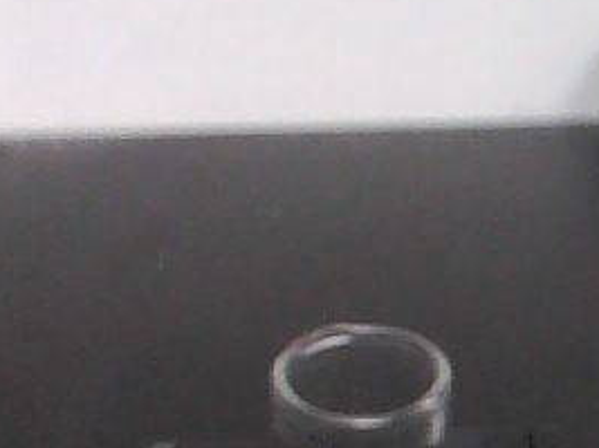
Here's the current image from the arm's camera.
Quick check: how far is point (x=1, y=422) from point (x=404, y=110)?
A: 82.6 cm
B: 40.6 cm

B

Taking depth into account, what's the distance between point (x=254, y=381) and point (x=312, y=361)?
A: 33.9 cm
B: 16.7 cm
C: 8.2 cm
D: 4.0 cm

A

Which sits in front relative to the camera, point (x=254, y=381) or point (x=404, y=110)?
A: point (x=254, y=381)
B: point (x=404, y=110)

A

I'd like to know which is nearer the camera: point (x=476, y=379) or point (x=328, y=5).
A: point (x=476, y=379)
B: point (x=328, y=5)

A

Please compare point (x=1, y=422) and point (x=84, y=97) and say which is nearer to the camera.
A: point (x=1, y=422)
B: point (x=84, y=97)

A

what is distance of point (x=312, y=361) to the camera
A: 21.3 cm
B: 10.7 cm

B

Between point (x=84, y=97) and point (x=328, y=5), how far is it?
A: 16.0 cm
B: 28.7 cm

A

